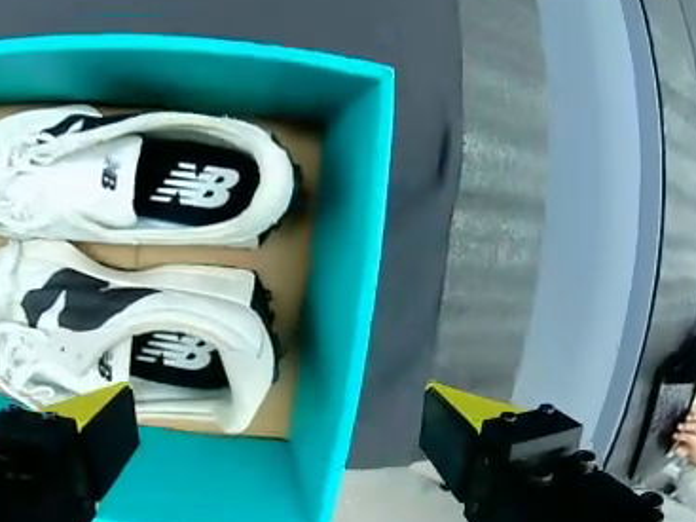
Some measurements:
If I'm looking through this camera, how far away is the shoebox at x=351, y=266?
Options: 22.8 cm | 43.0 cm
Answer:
22.8 cm
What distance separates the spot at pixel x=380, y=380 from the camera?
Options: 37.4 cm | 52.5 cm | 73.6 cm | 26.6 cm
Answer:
37.4 cm
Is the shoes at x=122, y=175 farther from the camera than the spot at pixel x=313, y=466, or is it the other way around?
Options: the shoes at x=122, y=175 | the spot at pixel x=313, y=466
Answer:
the spot at pixel x=313, y=466
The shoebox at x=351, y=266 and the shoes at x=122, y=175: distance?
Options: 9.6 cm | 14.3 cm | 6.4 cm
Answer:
14.3 cm
